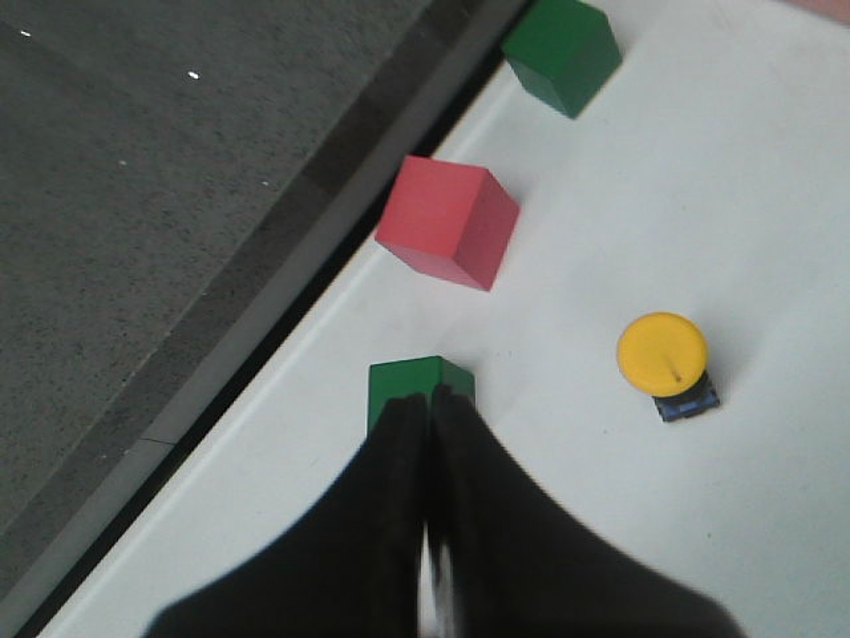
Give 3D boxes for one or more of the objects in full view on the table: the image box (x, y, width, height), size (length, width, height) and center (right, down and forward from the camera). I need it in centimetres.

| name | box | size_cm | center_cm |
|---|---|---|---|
| red cube | [376, 156, 143, 134] | [6.4, 6.2, 5.9] | [1.7, -5.8, 41.3] |

